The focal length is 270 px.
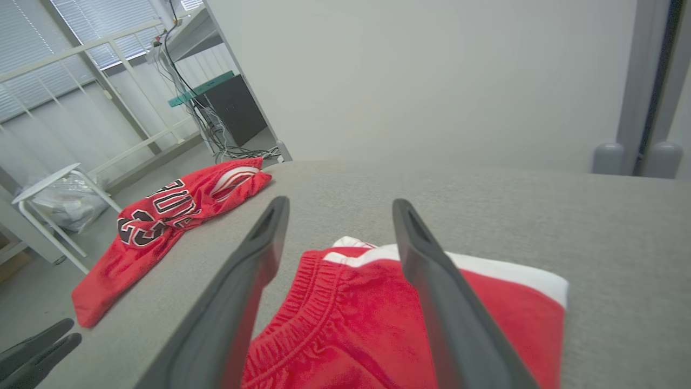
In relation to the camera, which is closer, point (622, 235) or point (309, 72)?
point (622, 235)

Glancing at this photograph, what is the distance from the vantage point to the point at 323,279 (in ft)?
0.566

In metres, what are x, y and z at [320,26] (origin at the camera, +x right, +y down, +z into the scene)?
(-0.053, -0.390, 0.615)

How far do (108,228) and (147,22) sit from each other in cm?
179.9

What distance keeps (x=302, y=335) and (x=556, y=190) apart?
0.250 meters

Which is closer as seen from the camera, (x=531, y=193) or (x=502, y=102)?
(x=531, y=193)

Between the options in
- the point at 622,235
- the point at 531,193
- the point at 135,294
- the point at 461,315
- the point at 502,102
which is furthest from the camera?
the point at 502,102

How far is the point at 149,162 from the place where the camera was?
234.3 cm

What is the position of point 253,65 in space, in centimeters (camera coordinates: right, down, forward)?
(-29.2, -41.1, 85.3)

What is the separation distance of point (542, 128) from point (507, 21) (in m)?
0.194

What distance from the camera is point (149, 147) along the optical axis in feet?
7.933

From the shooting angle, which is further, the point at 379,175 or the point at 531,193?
the point at 379,175

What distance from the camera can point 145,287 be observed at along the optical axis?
335mm

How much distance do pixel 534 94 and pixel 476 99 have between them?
0.310 ft

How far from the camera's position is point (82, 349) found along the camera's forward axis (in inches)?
11.44

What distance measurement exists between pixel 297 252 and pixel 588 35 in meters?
0.495

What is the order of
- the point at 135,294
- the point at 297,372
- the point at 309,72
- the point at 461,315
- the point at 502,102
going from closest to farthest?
the point at 461,315, the point at 297,372, the point at 135,294, the point at 502,102, the point at 309,72

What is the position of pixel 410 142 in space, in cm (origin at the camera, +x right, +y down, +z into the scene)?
(16.8, -12.3, 66.5)

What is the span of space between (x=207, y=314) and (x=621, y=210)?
28.1 centimetres

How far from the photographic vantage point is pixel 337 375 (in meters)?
0.126

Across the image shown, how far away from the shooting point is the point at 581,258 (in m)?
0.171

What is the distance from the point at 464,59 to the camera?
1.555ft

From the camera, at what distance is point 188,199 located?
420mm
